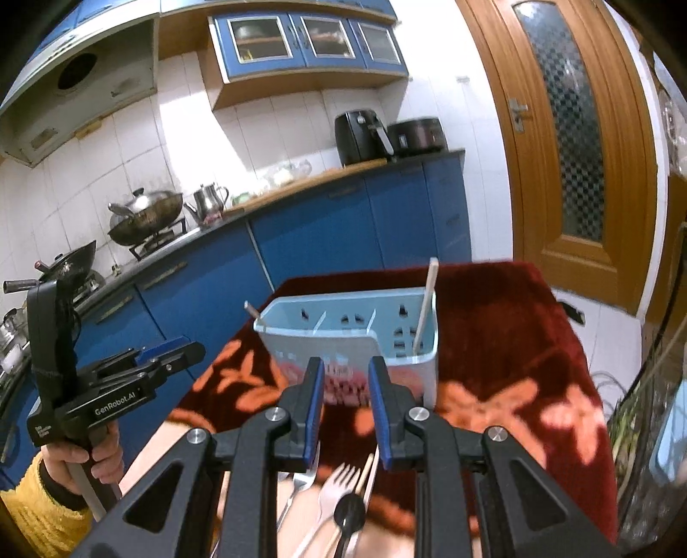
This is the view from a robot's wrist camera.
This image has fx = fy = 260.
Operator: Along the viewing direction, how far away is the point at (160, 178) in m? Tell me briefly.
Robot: Depth: 0.868 m.
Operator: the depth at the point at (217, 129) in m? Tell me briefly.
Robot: Depth: 0.949 m.
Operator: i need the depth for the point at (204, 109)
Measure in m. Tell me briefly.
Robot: Close to 0.874 m.
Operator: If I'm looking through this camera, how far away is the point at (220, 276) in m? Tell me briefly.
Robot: About 0.710 m from the camera.
